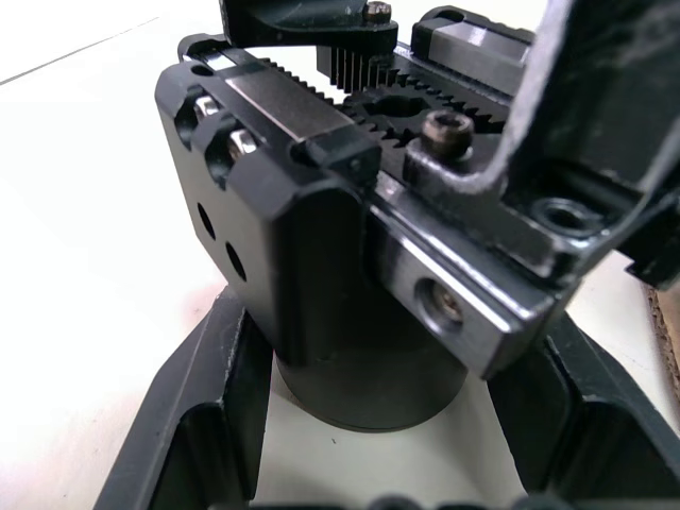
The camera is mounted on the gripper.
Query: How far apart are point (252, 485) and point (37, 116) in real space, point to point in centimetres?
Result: approx. 18.3 cm
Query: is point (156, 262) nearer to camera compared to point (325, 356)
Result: nope
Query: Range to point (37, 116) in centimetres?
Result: approx. 17.4 cm
